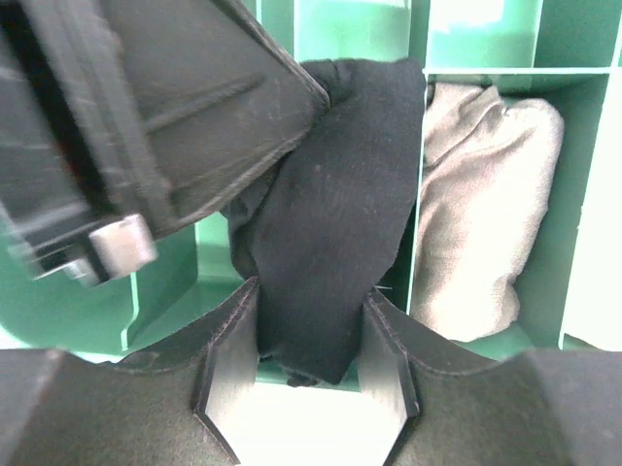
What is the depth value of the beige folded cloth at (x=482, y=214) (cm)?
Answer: 15.4
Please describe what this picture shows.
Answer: The picture shows a green divided organizer seen from above, with a black piece of fabric at the gripper's fingers and a folded beige cloth in a compartment to its right.
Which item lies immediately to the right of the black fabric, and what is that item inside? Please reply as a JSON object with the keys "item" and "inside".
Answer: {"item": "beige cloth", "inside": "compartment of the green organizer"}
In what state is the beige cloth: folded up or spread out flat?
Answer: The beige cloth is folded up.
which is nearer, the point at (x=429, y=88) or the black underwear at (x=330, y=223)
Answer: black underwear at (x=330, y=223)
